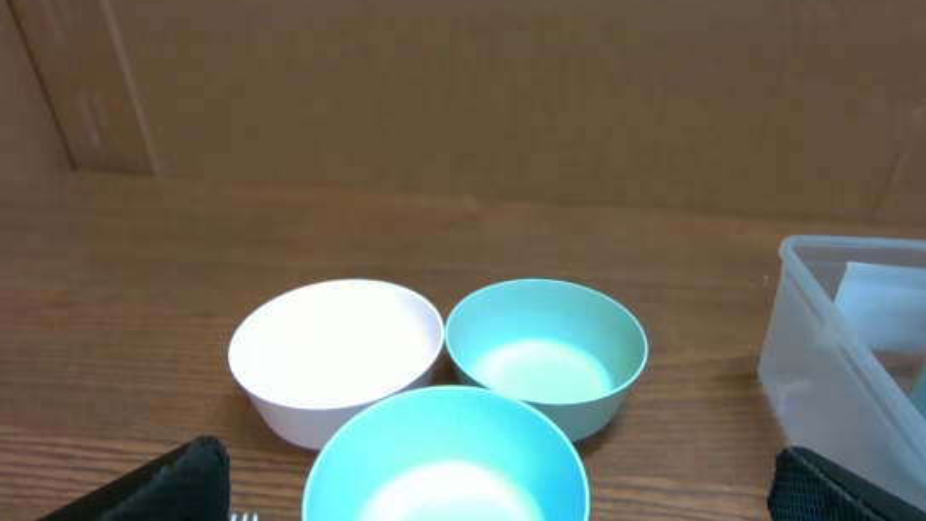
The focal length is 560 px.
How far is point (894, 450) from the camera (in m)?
0.221
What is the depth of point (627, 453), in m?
0.315
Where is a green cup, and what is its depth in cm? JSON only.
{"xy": [547, 343], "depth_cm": 38.6}
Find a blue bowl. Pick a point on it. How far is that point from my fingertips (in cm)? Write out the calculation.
Where the fingertips would meet: at (500, 466), depth ≈ 9.5 cm
Blue bowl: at (445, 492), depth ≈ 27.8 cm
Forward = object depth - fingertip depth = 27.8 - 9.5 = 18.3 cm
Right of the fingertips ≈ -3.0 cm
Down from the fingertips ≈ 7.8 cm
Distance = √(forward² + right² + down²) = √(18.3² + (-3.0)² + 7.8²) = 20.1 cm
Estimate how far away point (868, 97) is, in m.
0.542
